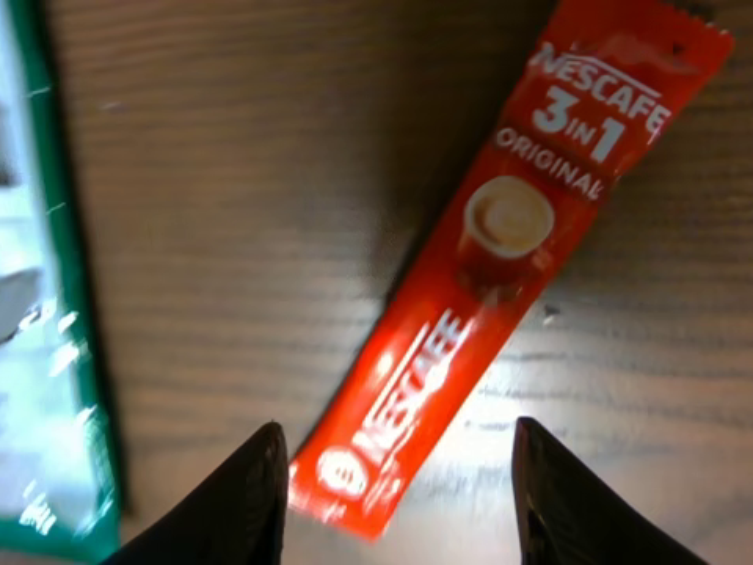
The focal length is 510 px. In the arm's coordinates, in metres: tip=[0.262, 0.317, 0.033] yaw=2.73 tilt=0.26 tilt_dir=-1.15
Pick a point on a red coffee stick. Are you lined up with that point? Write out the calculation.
Red coffee stick: at (628, 55)
Where the gripper would land: (417, 389)
Gap right in the picture ~ 0.040 m
Gap up in the picture ~ 0.075 m
Picture right, in the arm's axes = (cos(yaw), sin(yaw)) = (cos(2.73), sin(2.73)) = (-0.916, 0.400)
Picture up, in the arm's axes = (-sin(yaw), cos(yaw)) = (-0.400, -0.916)
Move = gap right * picture right + gap up * picture up = 0.040 * (-0.916, 0.400) + 0.075 * (-0.400, -0.916) = (-0.067, -0.053) m
Goal = tip + move = (0.262, 0.317) + (-0.067, -0.053) = (0.195, 0.264) m
Length of the move = sqrt((-0.067)**2 + (-0.053)**2) = 0.085 m
Lined up (within 0.02 m)? 0.085 >= 0.02, so no
